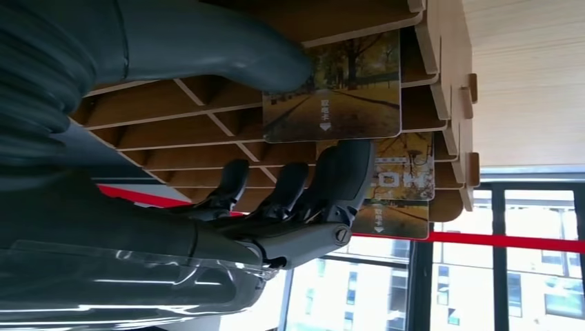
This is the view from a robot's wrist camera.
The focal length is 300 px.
1. Find a card and give the pixel.
(334, 89)
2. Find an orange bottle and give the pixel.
No orange bottle in view, so I can't say.
